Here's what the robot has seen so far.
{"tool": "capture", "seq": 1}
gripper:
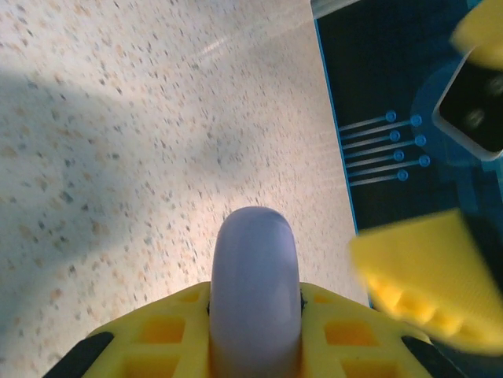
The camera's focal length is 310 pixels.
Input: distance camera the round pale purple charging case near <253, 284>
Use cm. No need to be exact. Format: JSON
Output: {"result_cm": 6}
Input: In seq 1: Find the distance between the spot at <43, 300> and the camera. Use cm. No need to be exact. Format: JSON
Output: {"result_cm": 10}
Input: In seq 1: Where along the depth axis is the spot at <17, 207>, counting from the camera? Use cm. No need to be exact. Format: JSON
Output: {"result_cm": 9}
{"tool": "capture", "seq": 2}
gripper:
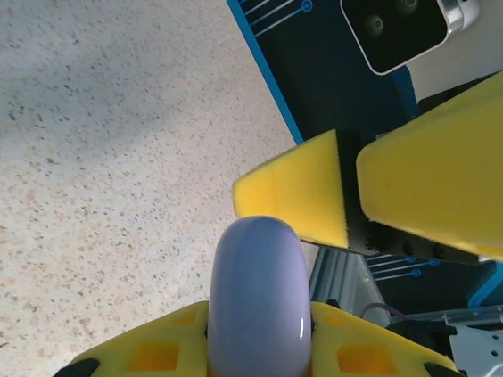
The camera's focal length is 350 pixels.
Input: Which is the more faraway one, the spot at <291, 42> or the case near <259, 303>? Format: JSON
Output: {"result": "spot at <291, 42>"}
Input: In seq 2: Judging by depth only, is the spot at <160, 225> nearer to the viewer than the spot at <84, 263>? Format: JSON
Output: {"result": false}
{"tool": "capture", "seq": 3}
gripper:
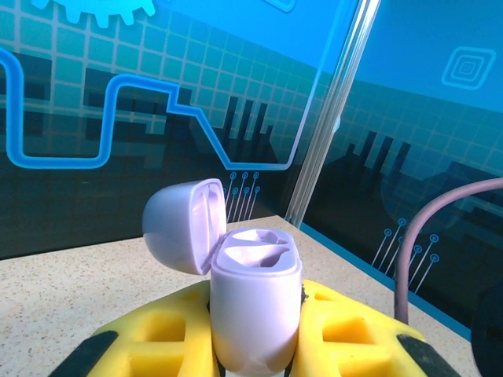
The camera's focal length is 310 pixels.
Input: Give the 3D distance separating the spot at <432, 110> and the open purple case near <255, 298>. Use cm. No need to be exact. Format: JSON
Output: {"result_cm": 73}
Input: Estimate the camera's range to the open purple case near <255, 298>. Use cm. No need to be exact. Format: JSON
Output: {"result_cm": 7}
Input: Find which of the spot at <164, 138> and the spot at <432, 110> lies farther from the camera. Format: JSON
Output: {"result": "spot at <432, 110>"}
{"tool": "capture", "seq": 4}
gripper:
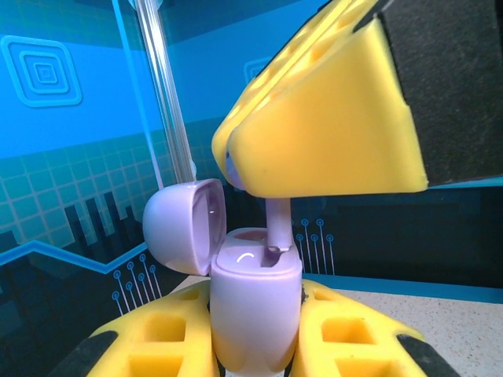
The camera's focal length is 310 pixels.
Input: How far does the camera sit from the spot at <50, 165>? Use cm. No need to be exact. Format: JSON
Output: {"result_cm": 54}
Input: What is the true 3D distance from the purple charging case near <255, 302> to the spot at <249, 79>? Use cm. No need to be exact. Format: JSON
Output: {"result_cm": 68}
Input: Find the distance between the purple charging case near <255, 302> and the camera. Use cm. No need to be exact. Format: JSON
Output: {"result_cm": 6}
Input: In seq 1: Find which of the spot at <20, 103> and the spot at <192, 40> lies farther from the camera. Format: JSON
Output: {"result": "spot at <192, 40>"}
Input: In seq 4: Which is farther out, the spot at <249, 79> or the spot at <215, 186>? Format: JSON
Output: {"result": "spot at <249, 79>"}
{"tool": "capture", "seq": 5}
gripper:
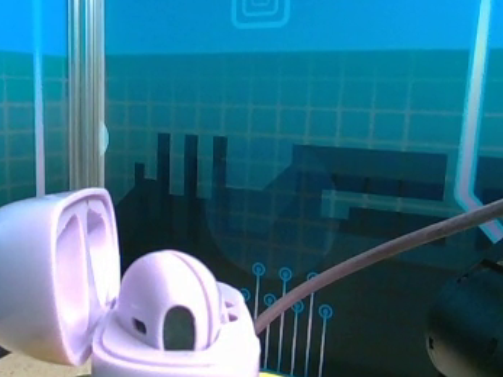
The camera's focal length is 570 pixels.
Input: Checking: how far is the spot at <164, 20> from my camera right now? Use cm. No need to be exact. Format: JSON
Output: {"result_cm": 75}
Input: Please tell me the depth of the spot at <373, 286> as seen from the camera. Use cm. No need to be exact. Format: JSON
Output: {"result_cm": 70}
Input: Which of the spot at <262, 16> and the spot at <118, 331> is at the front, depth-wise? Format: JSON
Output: {"result": "spot at <118, 331>"}
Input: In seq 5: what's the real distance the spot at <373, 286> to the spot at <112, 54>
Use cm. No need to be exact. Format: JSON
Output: {"result_cm": 47}
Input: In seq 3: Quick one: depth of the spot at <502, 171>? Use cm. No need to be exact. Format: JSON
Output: {"result_cm": 57}
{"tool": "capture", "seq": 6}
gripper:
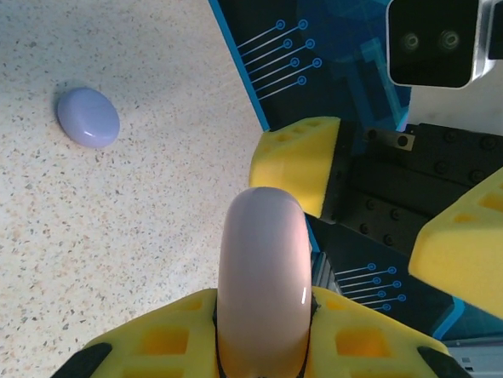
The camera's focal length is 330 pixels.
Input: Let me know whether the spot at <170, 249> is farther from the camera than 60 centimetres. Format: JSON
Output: {"result": false}
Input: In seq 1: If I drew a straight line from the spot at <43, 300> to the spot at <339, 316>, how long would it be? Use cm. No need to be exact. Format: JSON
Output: {"result_cm": 9}
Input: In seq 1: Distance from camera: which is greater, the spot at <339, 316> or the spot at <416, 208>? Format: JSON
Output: {"result": "spot at <416, 208>"}
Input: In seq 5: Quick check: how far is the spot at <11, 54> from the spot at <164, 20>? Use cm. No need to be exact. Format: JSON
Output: {"result_cm": 20}
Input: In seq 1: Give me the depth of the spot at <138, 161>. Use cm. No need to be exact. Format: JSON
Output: {"result_cm": 14}
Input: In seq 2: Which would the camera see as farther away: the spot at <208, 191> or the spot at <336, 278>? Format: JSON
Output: {"result": "spot at <336, 278>"}
